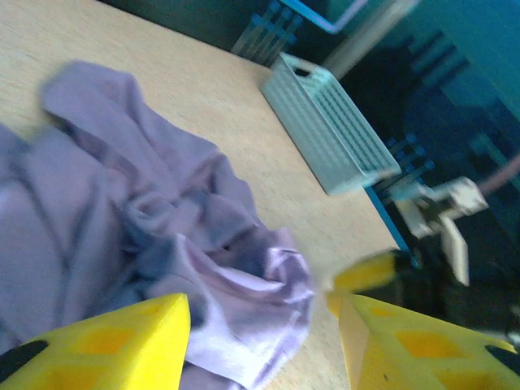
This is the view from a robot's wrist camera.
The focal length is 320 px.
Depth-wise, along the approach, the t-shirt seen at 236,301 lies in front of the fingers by 102 mm.
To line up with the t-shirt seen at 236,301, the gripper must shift left.
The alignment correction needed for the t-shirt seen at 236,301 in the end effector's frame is 21 mm to the left and 101 mm down.
